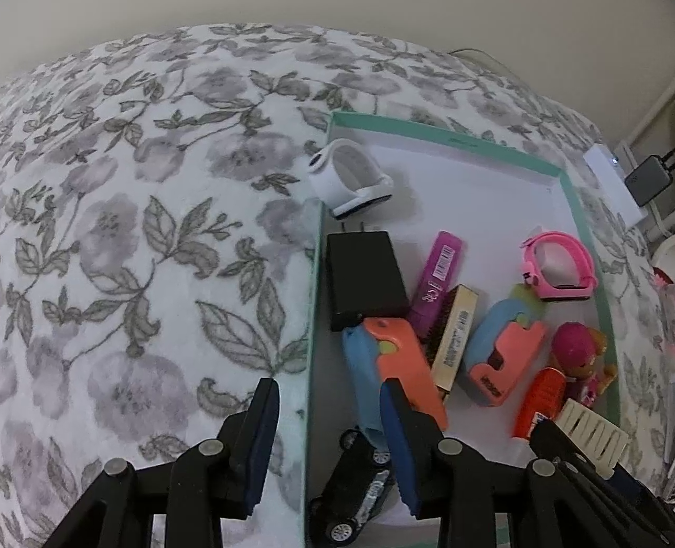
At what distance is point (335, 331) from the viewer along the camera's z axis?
187 millimetres

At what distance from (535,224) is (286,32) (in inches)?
15.37

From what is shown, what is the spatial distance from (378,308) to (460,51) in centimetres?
45.7

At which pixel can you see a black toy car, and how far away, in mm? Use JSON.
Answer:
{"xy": [355, 490], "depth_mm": 127}

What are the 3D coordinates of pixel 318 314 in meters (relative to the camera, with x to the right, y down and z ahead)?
(-0.011, 0.024, 0.188)

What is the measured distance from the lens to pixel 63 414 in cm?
14.2

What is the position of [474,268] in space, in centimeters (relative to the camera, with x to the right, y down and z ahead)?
(9.9, -0.6, 21.8)

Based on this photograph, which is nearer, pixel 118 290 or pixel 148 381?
pixel 148 381

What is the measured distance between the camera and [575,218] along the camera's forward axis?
237mm

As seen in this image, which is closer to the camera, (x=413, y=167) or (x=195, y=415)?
(x=195, y=415)

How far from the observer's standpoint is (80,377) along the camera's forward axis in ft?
0.509

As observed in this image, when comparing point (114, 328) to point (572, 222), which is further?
point (572, 222)

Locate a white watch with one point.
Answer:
(346, 175)

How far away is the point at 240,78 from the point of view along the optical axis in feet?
0.947

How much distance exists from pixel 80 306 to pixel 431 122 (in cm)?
33.7

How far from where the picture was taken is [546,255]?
20.1 cm

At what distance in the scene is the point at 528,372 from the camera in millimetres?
190

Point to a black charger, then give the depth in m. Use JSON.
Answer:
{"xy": [362, 280], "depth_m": 0.173}

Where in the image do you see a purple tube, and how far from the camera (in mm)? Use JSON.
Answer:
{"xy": [436, 274], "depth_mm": 199}

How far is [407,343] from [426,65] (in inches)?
14.44

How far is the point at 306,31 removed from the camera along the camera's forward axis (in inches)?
13.91
